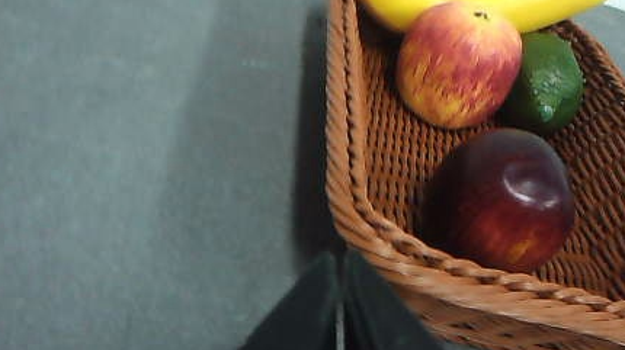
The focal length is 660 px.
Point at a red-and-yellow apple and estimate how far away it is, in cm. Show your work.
Position in the image: (457, 67)
Edge pixels: (430, 123), (482, 8)
Apparent size = √((482 - 430)² + (123 - 8)²) = 126 px
Real size ≈ 7.3 cm
Distance from the camera = focal length × real size / apparent size = 660 × 7.3 / 126 = 38.2 cm
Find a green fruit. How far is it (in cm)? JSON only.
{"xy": [544, 98], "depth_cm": 39.4}
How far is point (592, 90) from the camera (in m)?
0.43
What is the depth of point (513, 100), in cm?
40.5
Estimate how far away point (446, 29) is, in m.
0.37
